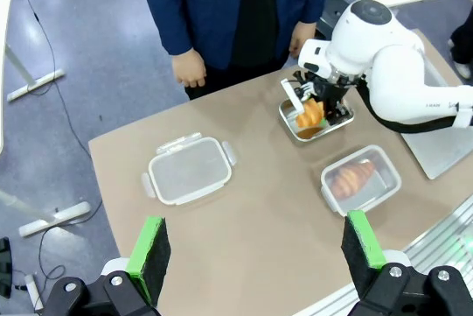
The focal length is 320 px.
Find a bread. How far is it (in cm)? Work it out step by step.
Location: (352, 177)
Opposite edges: (348, 164), (357, 192)
Size in pixels = √((357 − 348)² + (192 − 164)²) = 29 px
Real size ≈ 7.3 cm
Distance from the camera = focal length × real size ÷ size in pixels = 320 × 7.3 ÷ 29 = 80.6 cm
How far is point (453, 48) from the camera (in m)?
2.169
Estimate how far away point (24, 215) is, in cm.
147.2
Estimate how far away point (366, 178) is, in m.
0.769
